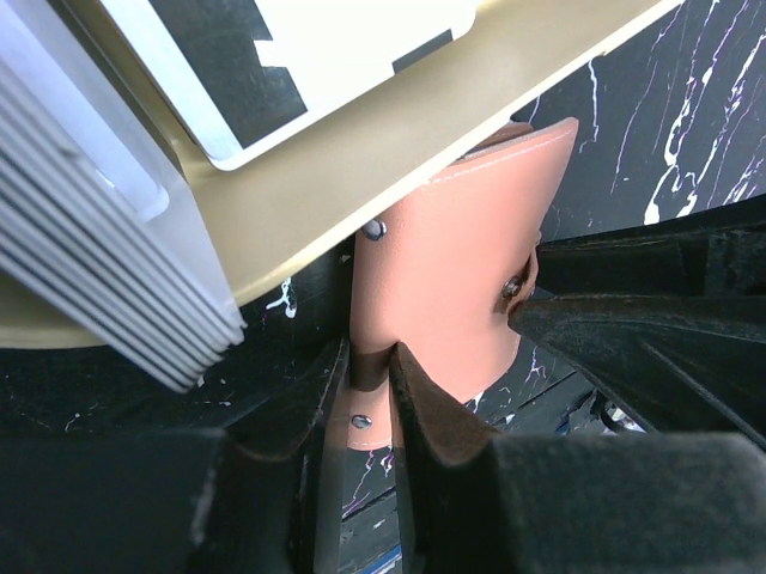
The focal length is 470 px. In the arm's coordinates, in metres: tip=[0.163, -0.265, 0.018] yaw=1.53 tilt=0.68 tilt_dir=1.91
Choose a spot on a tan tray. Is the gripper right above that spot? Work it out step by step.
Tan tray: at (275, 212)
Where the gripper would land: (368, 349)
Gap right in the picture: about -0.036 m
Gap up in the picture: about 0.072 m
Picture right, in the arm's axes = (cos(yaw), sin(yaw)) = (cos(1.53), sin(1.53)) = (0.041, 0.999)
Picture up, in the arm's axes = (-sin(yaw), cos(yaw)) = (-0.999, 0.041)
Move = gap right * picture right + gap up * picture up = -0.036 * (0.041, 0.999) + 0.072 * (-0.999, 0.041) = (-0.073, -0.033) m
Goal = tip + move = (0.163, -0.265) + (-0.073, -0.033) = (0.090, -0.298) m
Length of the move = sqrt((-0.073)^2 + (-0.033)^2) = 0.080 m
Lined up (within 0.02 m)? 0.080 >= 0.02, so no
